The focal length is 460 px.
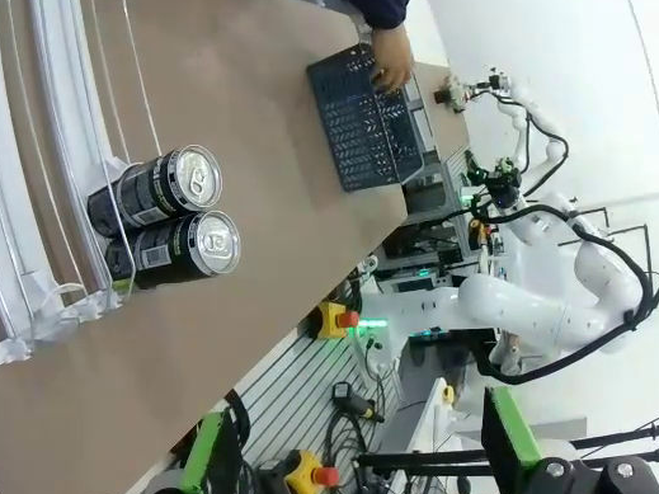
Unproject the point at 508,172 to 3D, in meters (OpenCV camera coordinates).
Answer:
(0.495, -0.211, 1.204)

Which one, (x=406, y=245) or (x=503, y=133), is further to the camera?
(x=503, y=133)

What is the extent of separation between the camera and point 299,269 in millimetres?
763

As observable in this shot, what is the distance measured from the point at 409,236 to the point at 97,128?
2.761 m

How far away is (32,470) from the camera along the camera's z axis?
31.4 cm

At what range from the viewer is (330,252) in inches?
34.22

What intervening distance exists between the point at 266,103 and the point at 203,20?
7.10 inches

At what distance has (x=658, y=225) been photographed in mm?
3593

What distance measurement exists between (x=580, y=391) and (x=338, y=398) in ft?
10.964

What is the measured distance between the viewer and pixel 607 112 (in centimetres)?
355.7

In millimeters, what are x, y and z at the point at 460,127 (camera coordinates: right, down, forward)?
(909, -840, 3069)

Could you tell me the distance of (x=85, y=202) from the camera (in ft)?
1.380

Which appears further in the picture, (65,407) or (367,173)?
(367,173)

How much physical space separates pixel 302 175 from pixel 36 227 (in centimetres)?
51.9

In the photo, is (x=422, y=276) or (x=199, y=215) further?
(x=422, y=276)

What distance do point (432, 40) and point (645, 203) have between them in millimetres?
2564

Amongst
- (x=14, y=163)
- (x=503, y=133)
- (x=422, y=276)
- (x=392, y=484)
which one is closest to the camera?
(x=14, y=163)

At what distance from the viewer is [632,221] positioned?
12.181 ft

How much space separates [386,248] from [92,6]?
2825 mm

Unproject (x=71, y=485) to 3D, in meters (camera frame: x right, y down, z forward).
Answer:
(-0.245, 0.221, 0.345)

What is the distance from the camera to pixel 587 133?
371.2cm

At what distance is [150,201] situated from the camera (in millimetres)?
370

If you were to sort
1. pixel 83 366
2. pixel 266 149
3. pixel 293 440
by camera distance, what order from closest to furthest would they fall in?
pixel 83 366, pixel 266 149, pixel 293 440
